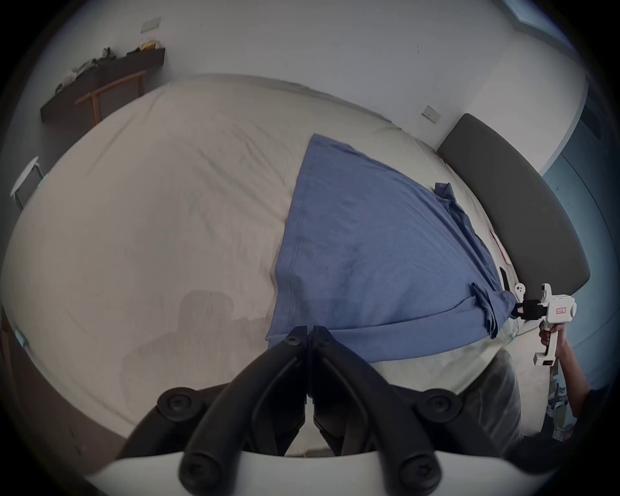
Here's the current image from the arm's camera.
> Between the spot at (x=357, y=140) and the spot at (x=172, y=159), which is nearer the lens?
spot at (x=172, y=159)
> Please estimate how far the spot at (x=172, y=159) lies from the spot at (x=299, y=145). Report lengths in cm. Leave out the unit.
25.9
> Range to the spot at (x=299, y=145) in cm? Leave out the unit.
36.1
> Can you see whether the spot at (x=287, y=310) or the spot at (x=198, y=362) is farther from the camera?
spot at (x=287, y=310)
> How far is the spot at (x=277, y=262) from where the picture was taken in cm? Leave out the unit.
20.5
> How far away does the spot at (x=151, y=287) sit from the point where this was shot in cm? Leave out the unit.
14.0
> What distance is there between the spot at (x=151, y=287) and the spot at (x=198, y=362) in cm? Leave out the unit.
9.0
